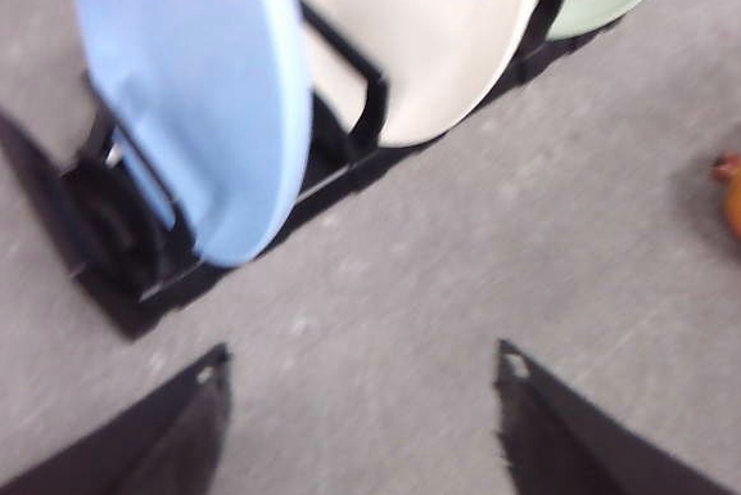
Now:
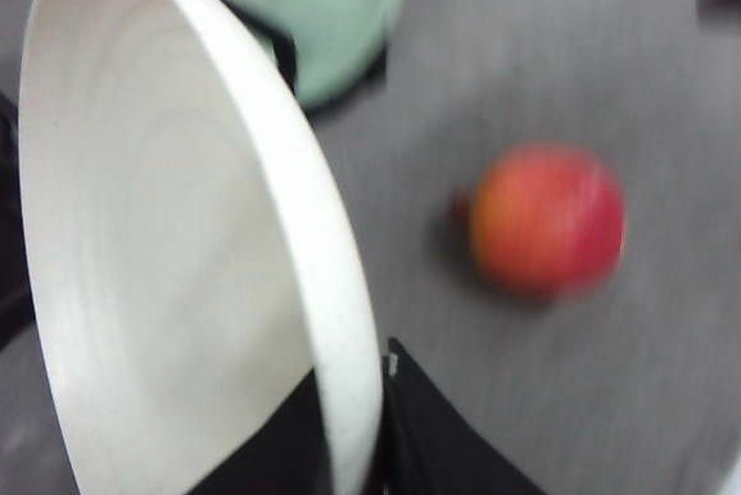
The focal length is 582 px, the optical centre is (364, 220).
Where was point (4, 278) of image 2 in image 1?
hidden
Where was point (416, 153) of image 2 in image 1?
[653, 102]
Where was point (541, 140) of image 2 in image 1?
out of view
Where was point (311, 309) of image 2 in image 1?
moved
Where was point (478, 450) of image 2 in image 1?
on the gripper
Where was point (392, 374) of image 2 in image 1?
on the gripper
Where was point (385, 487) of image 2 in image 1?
on the gripper
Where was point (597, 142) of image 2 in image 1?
out of view
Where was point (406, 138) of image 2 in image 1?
[641, 85]
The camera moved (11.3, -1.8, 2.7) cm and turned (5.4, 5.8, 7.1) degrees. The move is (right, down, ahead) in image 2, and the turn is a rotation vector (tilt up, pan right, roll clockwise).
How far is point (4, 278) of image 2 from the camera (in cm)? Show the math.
Same point in image 1: hidden, so can't triangulate
Estimated depth ~ 31.6 cm
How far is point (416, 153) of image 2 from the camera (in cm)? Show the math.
Same point in image 1: (653, 102)
Lens distortion: small
Without the rotation = (653, 102) rotated by (-5.4, -5.8, -7.1) degrees = (567, 133)
Parallax in x = 567 - 416 = 151 px
Pixels from centre = 567 - 364 = 203 px
Depth = (focal length * move right - pixels from centre * move ahead) / parallax = (582 * 11.3 - 203 * 2.7) / 151 = (6576.6 - 548.1) / 151 = 6028.5 / 151 = 39.9 cm
